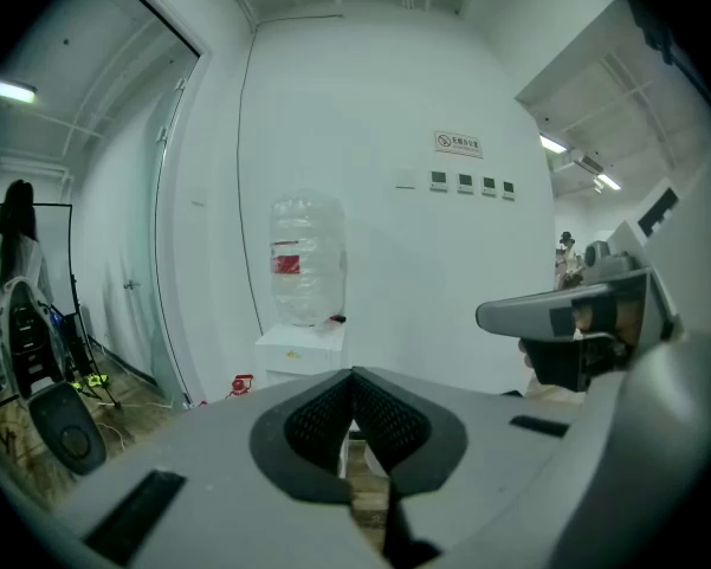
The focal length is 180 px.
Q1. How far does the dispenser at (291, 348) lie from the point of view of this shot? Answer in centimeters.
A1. Approx. 53.3 centimeters

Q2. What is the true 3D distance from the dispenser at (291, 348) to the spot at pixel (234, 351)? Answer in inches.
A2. Approx. 22.4 inches

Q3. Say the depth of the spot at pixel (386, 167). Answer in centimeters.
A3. Approx. 69.4 centimeters

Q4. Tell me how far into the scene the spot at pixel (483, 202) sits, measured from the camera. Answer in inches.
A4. Approx. 27.9 inches

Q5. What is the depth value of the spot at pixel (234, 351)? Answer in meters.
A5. Approx. 0.832 meters

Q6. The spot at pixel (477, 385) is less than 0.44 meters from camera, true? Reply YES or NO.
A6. NO

